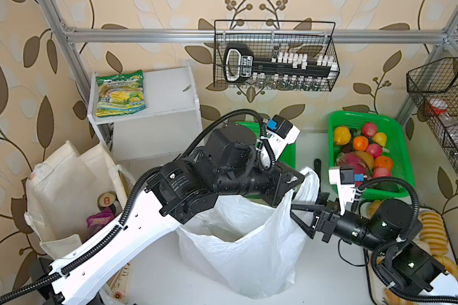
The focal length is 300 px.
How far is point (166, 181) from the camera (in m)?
0.431
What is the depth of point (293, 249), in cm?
66.2
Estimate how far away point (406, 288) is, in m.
0.514
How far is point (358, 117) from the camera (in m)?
1.165
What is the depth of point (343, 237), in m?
0.580
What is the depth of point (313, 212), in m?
0.562
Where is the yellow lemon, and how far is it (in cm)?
(342, 135), 109.6 cm
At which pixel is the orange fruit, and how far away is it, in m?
(360, 143), 1.106 m
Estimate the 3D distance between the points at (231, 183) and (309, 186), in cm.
21.7
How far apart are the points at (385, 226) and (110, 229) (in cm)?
43.7
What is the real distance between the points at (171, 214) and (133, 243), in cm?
6.5
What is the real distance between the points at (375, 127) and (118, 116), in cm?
91.1
